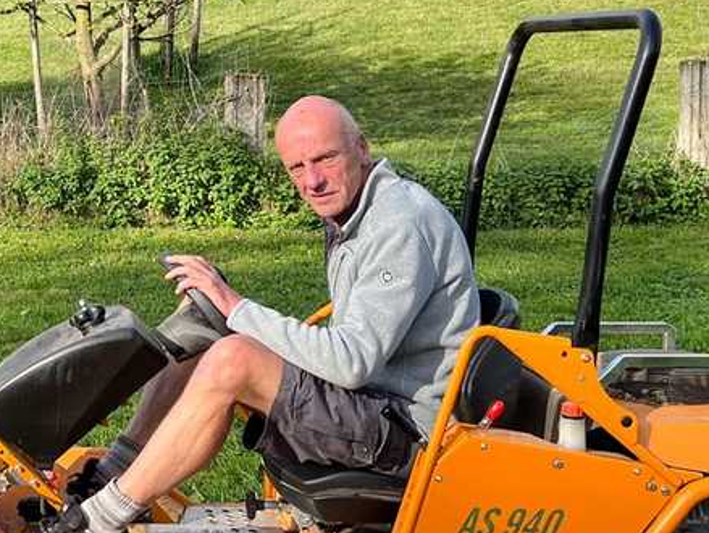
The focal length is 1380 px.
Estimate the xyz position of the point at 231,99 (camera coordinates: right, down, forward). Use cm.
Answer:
(-110, -150, 1232)

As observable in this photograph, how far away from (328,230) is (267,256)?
6.49 meters

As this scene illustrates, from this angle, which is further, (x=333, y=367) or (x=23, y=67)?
(x=23, y=67)

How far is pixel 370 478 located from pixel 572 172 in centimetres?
880

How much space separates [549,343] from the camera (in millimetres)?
3456

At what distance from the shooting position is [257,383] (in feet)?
11.8

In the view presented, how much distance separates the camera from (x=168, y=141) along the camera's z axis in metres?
12.1

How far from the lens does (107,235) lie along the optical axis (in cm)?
1124

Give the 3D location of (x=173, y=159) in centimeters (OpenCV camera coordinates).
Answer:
(-158, -94, 1199)

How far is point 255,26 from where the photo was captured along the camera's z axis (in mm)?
25115

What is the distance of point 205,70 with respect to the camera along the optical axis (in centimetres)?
2113

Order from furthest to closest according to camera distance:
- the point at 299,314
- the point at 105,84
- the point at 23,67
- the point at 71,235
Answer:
the point at 23,67 → the point at 105,84 → the point at 71,235 → the point at 299,314

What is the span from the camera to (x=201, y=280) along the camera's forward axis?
3605mm

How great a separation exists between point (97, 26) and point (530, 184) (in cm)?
771

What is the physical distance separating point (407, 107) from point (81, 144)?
772 cm

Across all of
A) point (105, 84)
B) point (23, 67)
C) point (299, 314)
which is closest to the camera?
point (299, 314)

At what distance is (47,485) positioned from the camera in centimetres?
384

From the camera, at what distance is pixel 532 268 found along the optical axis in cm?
1001

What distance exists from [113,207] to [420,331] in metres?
8.36

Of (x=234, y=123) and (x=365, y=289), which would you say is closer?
(x=365, y=289)

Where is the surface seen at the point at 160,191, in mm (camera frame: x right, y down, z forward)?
(-1678, -650, 11852)

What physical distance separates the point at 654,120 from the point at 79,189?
7.55m

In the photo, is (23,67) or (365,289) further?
(23,67)
